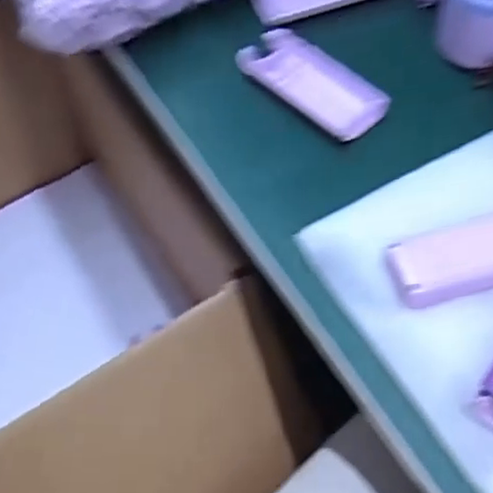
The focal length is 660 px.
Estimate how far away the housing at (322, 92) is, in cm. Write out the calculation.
Opposite edges: (249, 45), (369, 129)
Real size: about 10.2 cm
Apparent size = sqrt((369 - 249)^2 + (129 - 45)^2) = 146 px
Distance from the camera = focal length * real size / apparent size = 660 * 10.2 / 146 = 46.1 cm
